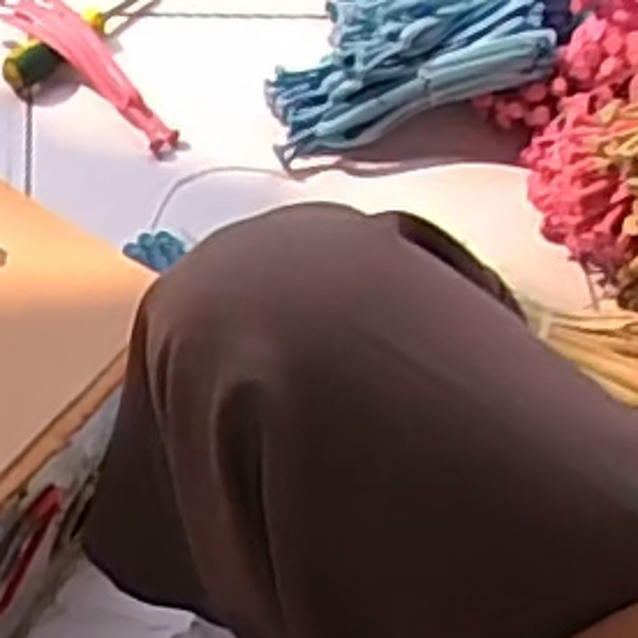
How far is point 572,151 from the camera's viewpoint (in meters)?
0.854

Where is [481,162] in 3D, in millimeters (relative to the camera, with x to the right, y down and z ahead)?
(119, -114, 953)

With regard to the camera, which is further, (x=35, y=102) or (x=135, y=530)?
(x=35, y=102)

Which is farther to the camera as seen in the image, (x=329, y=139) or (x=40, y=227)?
(x=329, y=139)

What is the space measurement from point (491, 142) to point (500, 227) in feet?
0.216

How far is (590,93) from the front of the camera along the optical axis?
2.994 feet

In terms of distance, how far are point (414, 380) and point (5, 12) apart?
0.676m

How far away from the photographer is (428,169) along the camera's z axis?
946mm

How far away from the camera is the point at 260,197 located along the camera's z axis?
2.999 ft

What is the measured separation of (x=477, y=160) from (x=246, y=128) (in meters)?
0.171

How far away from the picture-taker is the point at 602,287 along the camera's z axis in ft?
2.984

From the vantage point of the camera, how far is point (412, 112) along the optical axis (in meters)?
0.931

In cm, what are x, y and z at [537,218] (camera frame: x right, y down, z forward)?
(15.4, -7.2, 92.9)

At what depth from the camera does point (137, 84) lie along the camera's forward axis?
3.081 ft

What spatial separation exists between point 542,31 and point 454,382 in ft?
1.868

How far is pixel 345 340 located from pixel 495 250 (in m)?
0.547

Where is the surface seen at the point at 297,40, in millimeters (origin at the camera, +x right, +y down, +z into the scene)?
(-17, -210, 968)

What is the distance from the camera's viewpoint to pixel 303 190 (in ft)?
3.049

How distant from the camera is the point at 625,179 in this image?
81.8 cm

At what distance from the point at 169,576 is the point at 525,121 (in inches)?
19.59
